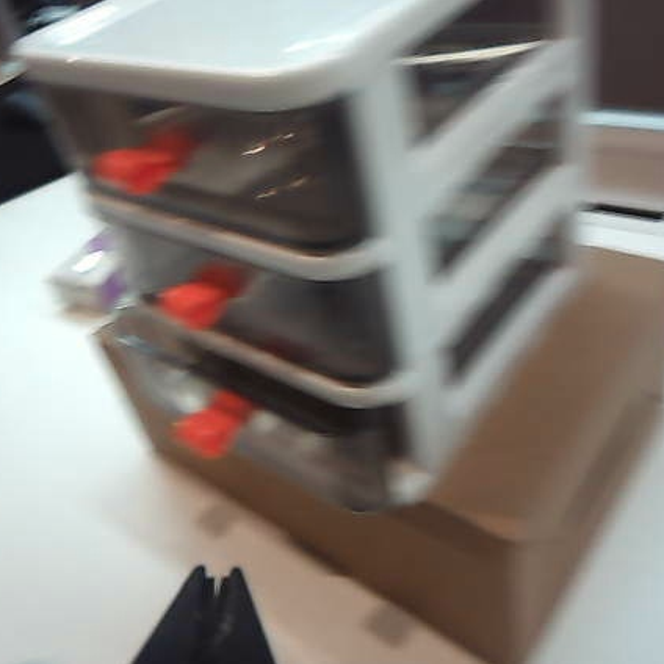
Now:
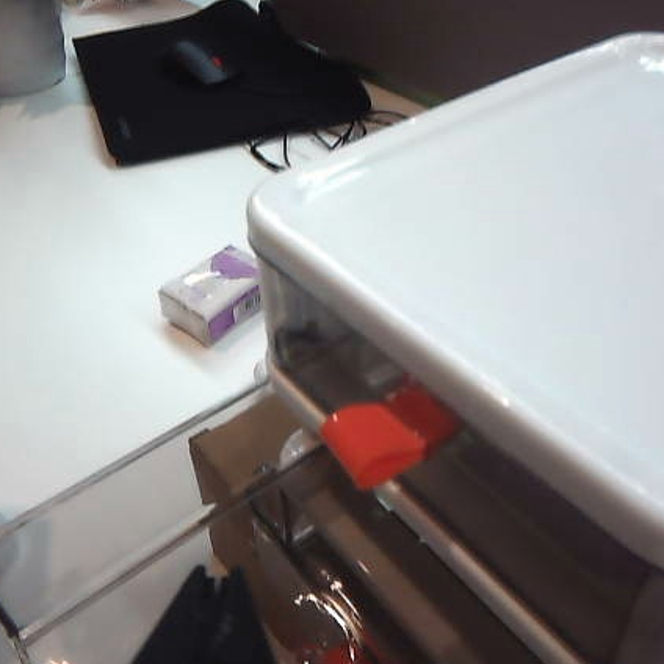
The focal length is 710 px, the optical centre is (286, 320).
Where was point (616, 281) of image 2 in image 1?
[298, 1]
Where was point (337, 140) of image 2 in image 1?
hidden
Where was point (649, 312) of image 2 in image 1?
[316, 5]
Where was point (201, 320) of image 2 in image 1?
[93, 291]
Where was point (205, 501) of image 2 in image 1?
[124, 386]
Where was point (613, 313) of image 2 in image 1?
[295, 11]
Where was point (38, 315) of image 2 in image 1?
out of view
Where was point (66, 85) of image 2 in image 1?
out of view
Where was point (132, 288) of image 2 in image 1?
[23, 293]
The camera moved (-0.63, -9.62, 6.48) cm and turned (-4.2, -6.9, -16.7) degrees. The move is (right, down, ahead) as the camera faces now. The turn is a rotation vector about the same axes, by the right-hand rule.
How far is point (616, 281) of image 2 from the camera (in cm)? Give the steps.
Match in image 1: (298, 1)
Lens distortion: small
Without the rotation = (298, 1) rotated by (4.2, 6.9, 16.7) degrees = (489, -39)
Parallax in y = -39 - 281 = -320 px
Pixels from centre = -39 - 320 = -359 px
Depth = (focal length * move down - pixels from centre * move ahead) / parallax = (710 * (-9.62) - (-359) * 6.48) / (-320) = (-6830.2 - (-2326.32)) / (-320) = -4503.88 / (-320) = 14.1 cm
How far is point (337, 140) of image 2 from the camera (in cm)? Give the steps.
Match in image 1: hidden, so can't triangulate
Depth by eye: about 74.1 cm
